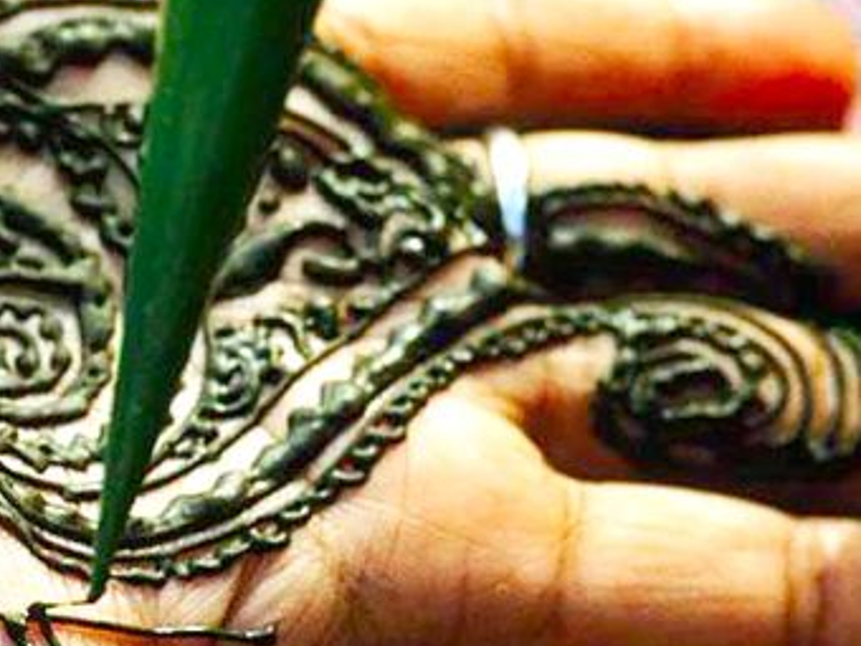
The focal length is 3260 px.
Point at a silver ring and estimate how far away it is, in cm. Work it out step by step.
Position in the image: (510, 188)
Edges: (502, 127), (520, 267)
Size in pixels = √((520 − 502)² + (267 − 127)²) = 141 px
Physical size ≈ 1.8 cm
Distance = focal length × physical size / size in pixels = 3260 × 1.8 / 141 = 41.6 cm
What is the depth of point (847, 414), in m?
0.409
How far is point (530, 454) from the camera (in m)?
0.398
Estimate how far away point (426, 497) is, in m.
0.389
